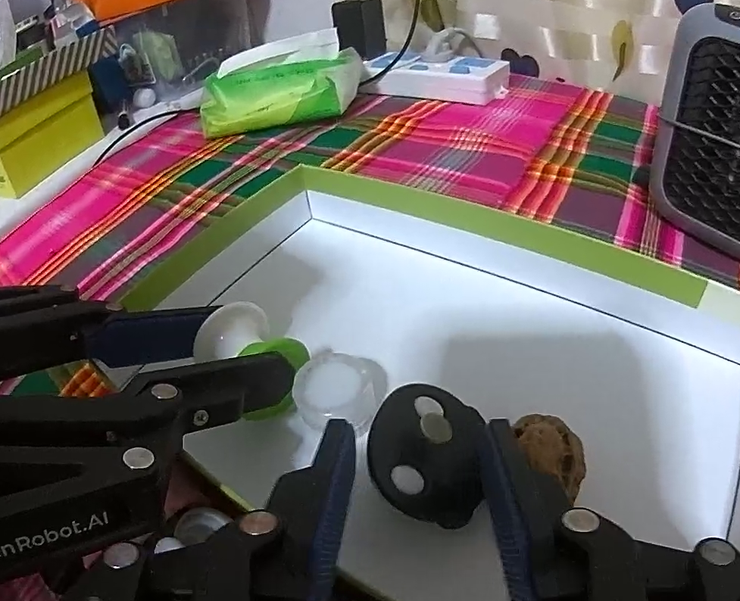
The black knob seen at (x=426, y=465) closer than 29 centimetres to the lens?
=> yes
Farther one, the spot at (x=214, y=57) or the spot at (x=392, y=125)? Answer in a sentence.
=> Comparing the spot at (x=392, y=125) and the spot at (x=214, y=57), the more distant object is the spot at (x=214, y=57).
What is the depth value of the spot at (x=582, y=60)? Answer in a sentence.
=> The distance from the camera to the spot at (x=582, y=60) is 40.5 centimetres.
What's the difference between how far the spot at (x=188, y=272) is and how far the spot at (x=492, y=593) is from the camera? Answer in a sentence.
=> The extra depth of the spot at (x=188, y=272) over the spot at (x=492, y=593) is 9.0 centimetres.
What's the camera's distance to the spot at (x=404, y=219)? Answer in a sentence.
=> The picture puts the spot at (x=404, y=219) at a depth of 22.0 centimetres.
How far does the camera sit from the spot at (x=704, y=303)? Answer in a sentence.
=> Relative to the camera, the spot at (x=704, y=303) sits at a depth of 14.7 centimetres.
I'd like to know the distance between the spot at (x=404, y=219) and the black knob seen at (x=426, y=465). Answer in a sentence.
=> The direct distance between the spot at (x=404, y=219) and the black knob seen at (x=426, y=465) works out to 12.7 centimetres.
